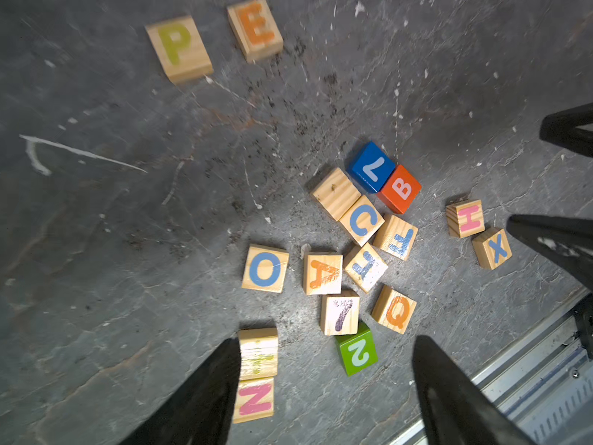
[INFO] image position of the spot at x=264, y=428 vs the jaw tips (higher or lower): Lower
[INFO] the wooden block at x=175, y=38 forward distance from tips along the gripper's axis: 13.4cm
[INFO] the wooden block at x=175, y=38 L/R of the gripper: Left
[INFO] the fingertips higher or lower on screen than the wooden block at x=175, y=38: Lower
